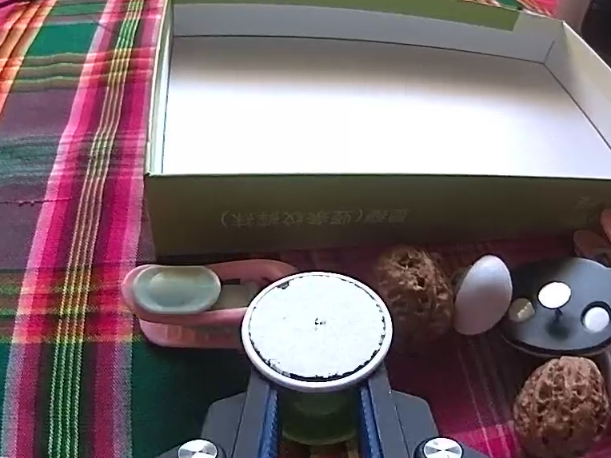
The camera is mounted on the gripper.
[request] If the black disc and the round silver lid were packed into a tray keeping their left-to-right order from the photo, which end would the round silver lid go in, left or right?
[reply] Left
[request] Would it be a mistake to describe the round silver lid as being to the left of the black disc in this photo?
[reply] No
